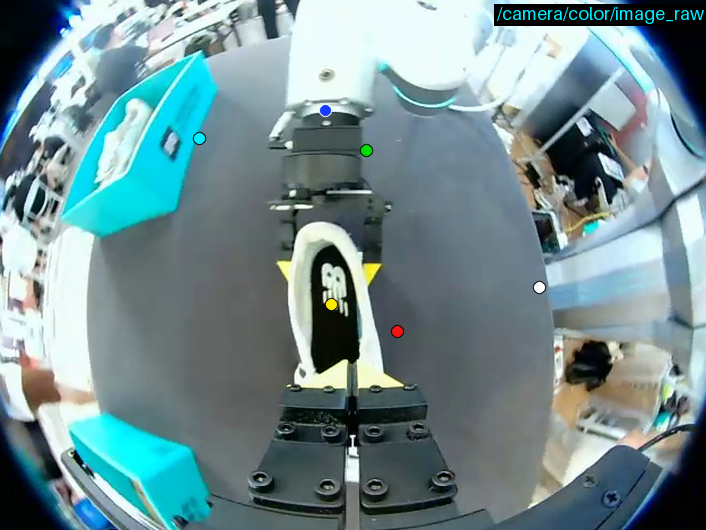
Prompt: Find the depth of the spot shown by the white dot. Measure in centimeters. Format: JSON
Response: {"estimate_cm": 31.9}

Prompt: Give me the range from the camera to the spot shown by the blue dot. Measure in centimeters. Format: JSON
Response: {"estimate_cm": 19.4}

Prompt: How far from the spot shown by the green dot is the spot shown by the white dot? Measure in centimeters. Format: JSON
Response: {"estimate_cm": 37.8}

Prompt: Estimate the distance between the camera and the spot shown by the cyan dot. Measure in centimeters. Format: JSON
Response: {"estimate_cm": 37.4}

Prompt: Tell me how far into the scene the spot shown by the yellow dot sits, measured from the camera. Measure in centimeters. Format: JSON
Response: {"estimate_cm": 26.8}

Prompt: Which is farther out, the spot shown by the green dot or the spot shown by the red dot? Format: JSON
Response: {"estimate": "spot shown by the green dot"}

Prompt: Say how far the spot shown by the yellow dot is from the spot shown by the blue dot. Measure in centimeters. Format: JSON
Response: {"estimate_cm": 20.8}

